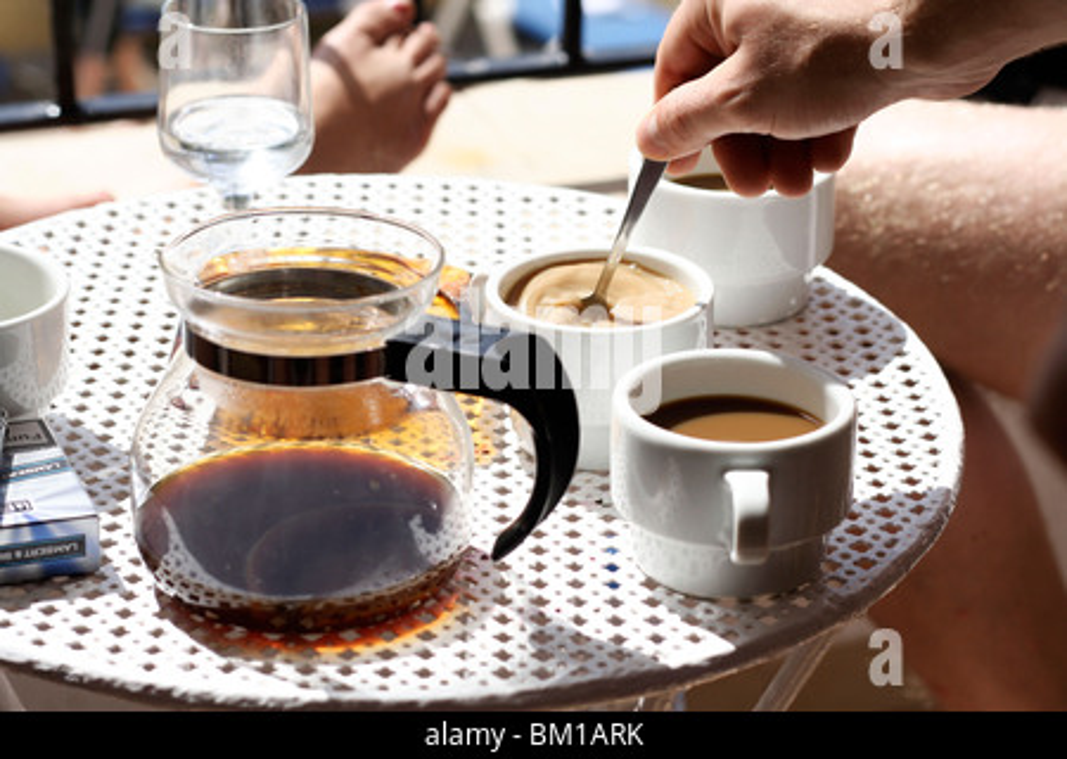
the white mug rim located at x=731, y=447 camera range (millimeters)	884
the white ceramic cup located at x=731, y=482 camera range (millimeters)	883
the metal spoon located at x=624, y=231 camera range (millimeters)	1050
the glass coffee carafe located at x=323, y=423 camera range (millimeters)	897
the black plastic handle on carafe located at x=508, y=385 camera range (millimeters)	850
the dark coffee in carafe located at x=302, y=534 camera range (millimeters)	886
